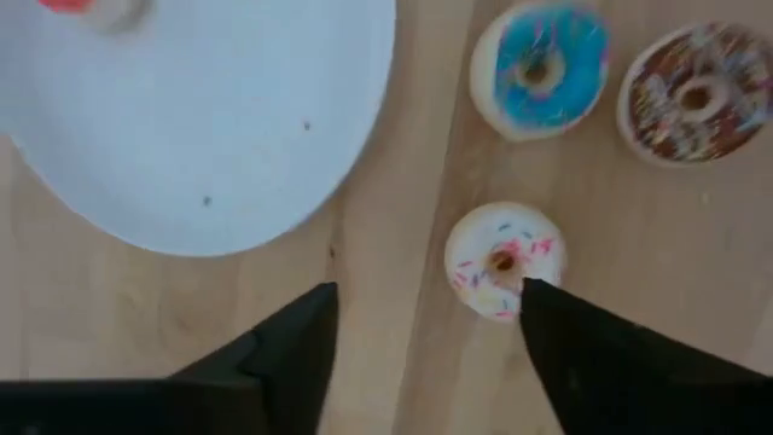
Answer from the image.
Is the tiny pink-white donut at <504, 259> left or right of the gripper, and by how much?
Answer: 3.9 centimetres right
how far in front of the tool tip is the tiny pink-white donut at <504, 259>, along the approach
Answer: 5.8 centimetres
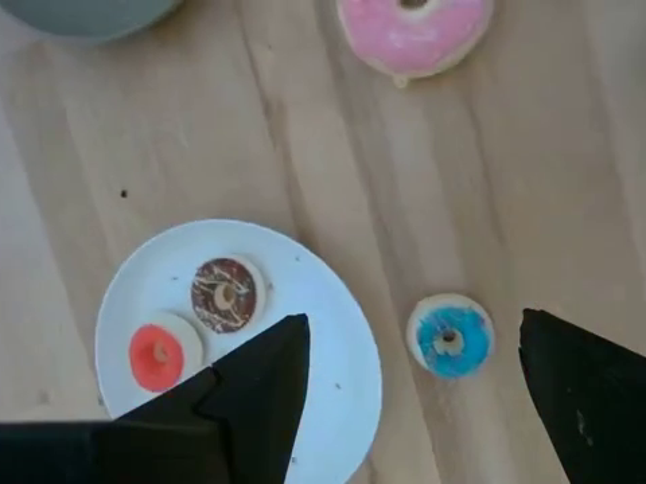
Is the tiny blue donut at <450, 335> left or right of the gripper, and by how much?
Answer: 3.5 centimetres right
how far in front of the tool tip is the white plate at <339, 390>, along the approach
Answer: 13.0 centimetres
